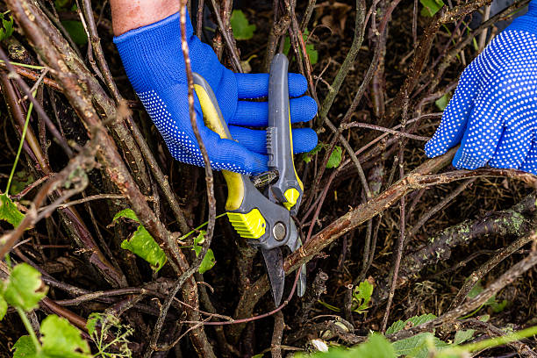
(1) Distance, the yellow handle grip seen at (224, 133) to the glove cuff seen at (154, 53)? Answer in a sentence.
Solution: Going straight from the yellow handle grip seen at (224, 133) to the glove cuff seen at (154, 53) covers 86 millimeters.
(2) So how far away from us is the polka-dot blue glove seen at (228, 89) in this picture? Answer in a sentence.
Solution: The distance between the lens and the polka-dot blue glove seen at (228, 89) is 626 millimeters.
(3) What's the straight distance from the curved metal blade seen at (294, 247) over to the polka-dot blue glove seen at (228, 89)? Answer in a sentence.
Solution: A string stretched from the curved metal blade seen at (294, 247) to the polka-dot blue glove seen at (228, 89) would measure 151 millimeters.
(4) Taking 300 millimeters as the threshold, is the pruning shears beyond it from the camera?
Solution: Yes
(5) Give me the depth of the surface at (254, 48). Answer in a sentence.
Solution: The surface at (254, 48) lies at roughly 796 millimeters from the camera.
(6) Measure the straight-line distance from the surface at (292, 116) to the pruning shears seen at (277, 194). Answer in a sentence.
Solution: The direct distance between the surface at (292, 116) and the pruning shears seen at (277, 194) works out to 73 millimeters.
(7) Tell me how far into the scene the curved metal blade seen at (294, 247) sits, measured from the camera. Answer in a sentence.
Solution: In this image, the depth of the curved metal blade seen at (294, 247) is roughly 628 millimeters.
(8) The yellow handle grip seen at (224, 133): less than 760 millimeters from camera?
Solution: Yes
